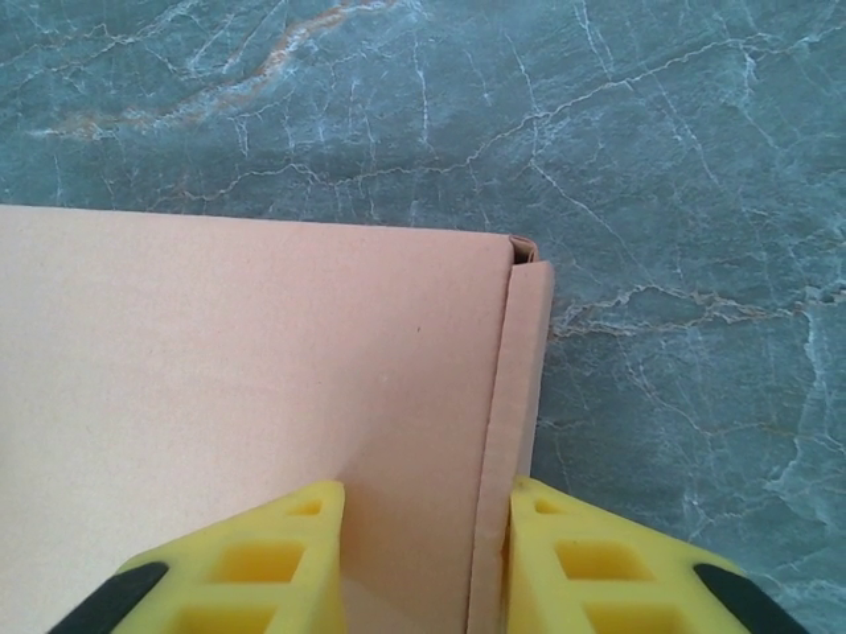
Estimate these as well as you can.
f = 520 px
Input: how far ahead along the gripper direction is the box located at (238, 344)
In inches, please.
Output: 0.8 in
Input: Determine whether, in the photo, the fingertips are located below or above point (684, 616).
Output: above
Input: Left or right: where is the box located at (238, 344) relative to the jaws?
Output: left
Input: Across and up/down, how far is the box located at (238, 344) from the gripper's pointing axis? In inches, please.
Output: 1.5 in left / 0.9 in up
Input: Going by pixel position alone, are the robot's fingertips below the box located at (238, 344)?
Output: yes
